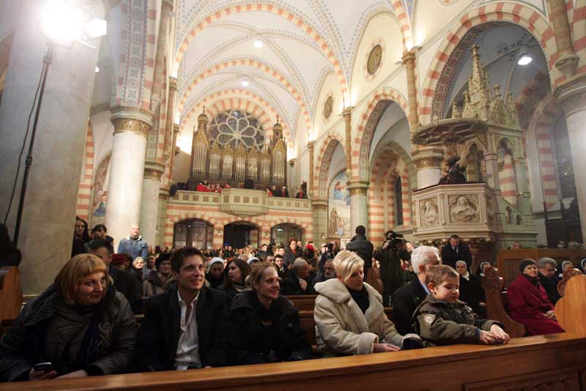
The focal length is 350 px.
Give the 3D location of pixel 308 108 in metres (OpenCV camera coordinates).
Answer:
(0.84, -4.61, 18.86)

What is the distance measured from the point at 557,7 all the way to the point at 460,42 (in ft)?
9.27

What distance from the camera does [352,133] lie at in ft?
47.8

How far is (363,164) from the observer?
14.4m

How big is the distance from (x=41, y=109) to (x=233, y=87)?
1905cm

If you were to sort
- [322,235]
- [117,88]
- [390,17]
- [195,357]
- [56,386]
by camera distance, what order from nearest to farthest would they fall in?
1. [56,386]
2. [195,357]
3. [117,88]
4. [390,17]
5. [322,235]

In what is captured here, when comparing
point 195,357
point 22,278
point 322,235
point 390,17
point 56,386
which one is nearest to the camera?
point 56,386

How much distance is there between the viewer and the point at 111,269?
3.14 metres

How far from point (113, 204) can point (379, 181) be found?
14.0 m

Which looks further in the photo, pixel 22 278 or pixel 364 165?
pixel 364 165

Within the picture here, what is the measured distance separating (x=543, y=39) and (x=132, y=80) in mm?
8220

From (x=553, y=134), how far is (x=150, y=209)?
513 inches

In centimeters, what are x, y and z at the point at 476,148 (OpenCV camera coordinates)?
(455, -117, 879)

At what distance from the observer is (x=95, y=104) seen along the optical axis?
36.7ft

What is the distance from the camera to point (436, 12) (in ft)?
32.9

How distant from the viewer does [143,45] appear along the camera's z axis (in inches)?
292

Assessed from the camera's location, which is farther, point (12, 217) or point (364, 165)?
point (364, 165)

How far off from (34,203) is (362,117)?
12314 millimetres

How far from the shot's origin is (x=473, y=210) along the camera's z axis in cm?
723

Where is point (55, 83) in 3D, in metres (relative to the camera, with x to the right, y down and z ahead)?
(-2.16, -1.02, 3.22)

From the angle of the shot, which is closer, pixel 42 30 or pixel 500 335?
pixel 500 335

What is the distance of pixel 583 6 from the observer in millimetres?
6141

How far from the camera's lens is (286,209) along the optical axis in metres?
18.7
